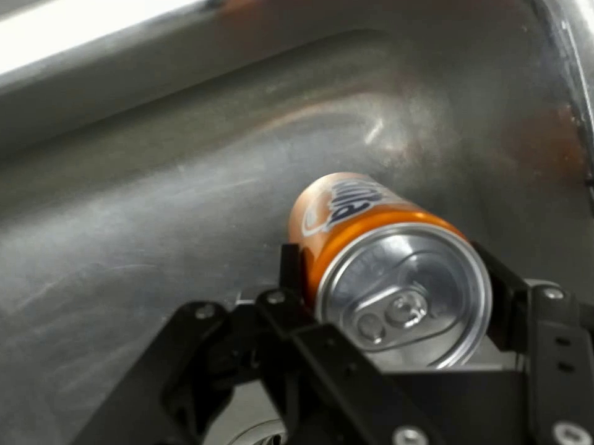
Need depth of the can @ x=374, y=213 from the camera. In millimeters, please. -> 145 mm
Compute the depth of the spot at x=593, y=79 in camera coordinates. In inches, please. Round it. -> 6 in
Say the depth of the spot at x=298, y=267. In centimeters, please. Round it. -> 14 cm
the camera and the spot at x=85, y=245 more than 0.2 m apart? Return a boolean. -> true
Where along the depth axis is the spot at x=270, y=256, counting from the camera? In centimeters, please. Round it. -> 27 cm
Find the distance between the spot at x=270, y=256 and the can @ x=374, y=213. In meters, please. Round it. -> 0.13 m
